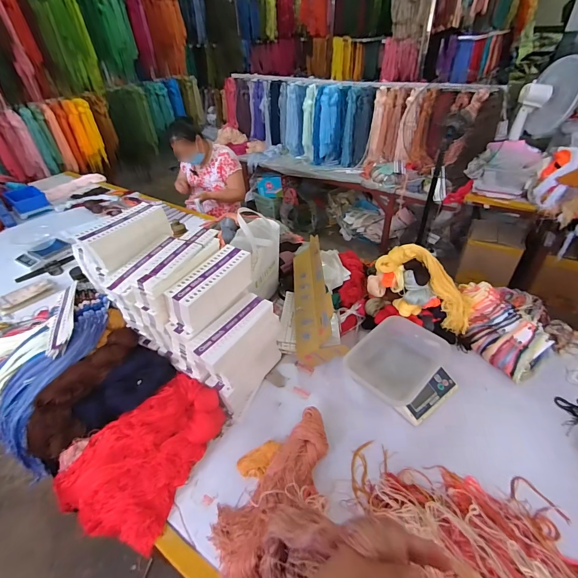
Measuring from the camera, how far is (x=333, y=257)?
1.307 metres

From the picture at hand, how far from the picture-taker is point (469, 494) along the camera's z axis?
76.7 centimetres

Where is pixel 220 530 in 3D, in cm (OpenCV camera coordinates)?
(-15.0, 52.9, 71.2)

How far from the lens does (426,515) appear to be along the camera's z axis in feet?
2.346

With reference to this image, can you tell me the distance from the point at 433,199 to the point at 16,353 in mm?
2420

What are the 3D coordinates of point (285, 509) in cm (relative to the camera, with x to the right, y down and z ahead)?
(-0.8, 46.5, 68.4)

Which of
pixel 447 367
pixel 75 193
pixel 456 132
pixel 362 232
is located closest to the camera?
pixel 447 367

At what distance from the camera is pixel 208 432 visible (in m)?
0.851

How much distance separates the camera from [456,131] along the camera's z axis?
185.5 centimetres

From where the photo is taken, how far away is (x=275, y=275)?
1272 mm

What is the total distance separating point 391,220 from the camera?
104.26 inches

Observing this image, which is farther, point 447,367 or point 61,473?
point 447,367

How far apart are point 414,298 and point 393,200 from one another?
1694 millimetres

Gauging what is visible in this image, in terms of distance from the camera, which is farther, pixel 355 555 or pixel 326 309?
pixel 326 309

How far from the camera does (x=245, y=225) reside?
1.022m

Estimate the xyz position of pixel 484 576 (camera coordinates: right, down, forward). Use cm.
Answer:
(37.6, 55.1, 62.4)

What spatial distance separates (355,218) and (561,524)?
2.362 metres

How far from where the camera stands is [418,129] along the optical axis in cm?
239.2

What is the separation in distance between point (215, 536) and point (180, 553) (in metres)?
0.079

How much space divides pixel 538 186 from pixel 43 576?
3072mm

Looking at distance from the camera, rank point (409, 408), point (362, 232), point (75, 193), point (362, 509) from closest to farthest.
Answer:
point (362, 509)
point (409, 408)
point (75, 193)
point (362, 232)

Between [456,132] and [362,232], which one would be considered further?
[362,232]

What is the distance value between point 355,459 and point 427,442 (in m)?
0.205
